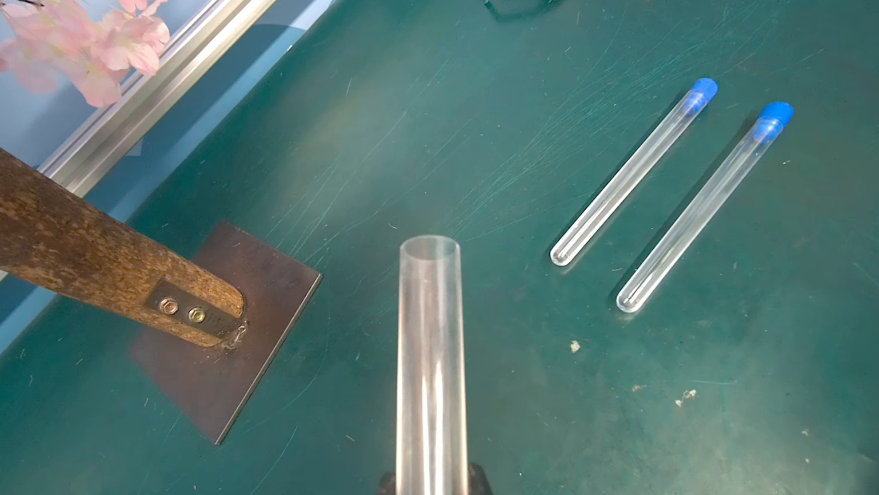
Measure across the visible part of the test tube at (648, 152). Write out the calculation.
True span ≈ 16.1 cm
Edges: (554, 263), (712, 80)
Span in the image = √((712 − 554)² + (263 − 80)²) = 242 px
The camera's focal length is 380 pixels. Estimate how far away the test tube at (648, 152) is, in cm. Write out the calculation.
Depth = focal length × true span / span in the image = 380 × 16.1 / 242 = 25.3 cm
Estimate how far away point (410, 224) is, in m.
0.301
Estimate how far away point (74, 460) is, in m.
0.311
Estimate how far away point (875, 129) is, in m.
0.230
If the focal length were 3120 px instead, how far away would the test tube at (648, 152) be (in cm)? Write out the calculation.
Depth = focal length × true span / span in the image = 3120 × 16.1 / 242 = 207.6 cm
